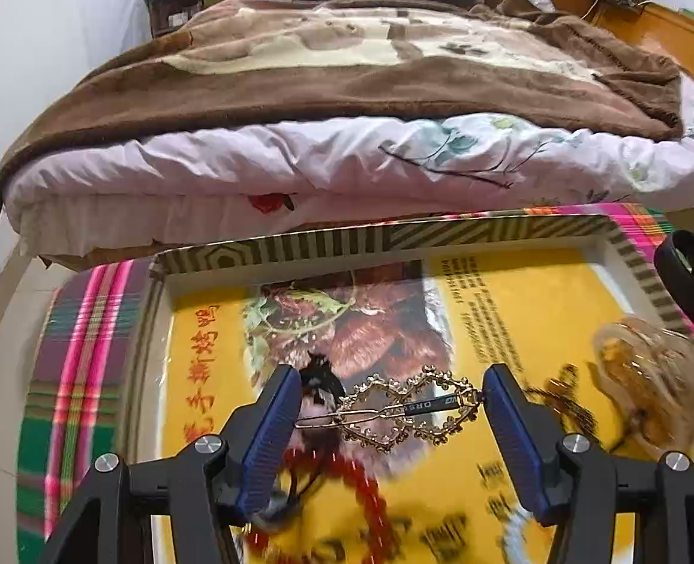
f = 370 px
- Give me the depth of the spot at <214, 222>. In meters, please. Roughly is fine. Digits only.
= 0.52
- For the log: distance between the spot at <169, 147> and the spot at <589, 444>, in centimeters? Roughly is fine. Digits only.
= 55
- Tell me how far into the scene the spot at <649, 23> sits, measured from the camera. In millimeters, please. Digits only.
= 955
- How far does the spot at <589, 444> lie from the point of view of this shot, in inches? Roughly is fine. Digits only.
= 3
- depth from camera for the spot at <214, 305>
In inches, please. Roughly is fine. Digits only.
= 9
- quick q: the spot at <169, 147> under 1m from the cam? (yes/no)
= Yes
